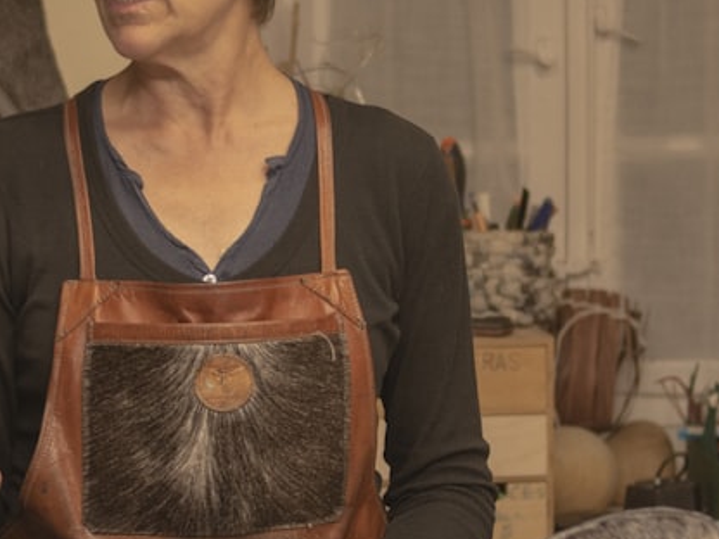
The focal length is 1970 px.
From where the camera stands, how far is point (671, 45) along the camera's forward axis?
394cm

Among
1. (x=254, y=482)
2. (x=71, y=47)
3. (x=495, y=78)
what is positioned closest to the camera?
(x=254, y=482)

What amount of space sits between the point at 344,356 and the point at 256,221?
164 mm

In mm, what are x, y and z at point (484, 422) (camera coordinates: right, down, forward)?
(208, 255, 3286)

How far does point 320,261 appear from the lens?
1.95 m

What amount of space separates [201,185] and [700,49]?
2.17 metres

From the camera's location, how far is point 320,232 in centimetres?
196

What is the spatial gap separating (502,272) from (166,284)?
1.60 m

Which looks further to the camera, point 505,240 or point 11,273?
point 505,240

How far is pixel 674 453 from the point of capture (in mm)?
3682

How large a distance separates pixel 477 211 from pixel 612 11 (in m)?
0.60

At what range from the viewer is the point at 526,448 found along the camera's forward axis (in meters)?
3.31

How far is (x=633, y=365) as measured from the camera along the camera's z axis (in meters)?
3.90

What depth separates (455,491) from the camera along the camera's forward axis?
1.95m

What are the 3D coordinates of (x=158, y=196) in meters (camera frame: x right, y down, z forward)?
(-0.20, -0.07, 1.96)

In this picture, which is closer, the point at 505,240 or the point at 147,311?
the point at 147,311

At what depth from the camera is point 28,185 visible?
1.96 metres

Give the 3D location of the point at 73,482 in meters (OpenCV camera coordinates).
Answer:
(-0.27, 0.20, 1.84)

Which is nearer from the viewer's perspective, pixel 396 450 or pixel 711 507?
pixel 396 450

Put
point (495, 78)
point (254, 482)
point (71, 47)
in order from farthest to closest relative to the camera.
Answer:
1. point (495, 78)
2. point (71, 47)
3. point (254, 482)

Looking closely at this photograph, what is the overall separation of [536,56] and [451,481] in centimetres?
206

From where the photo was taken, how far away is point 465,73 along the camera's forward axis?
388cm

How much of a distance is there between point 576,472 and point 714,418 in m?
0.26
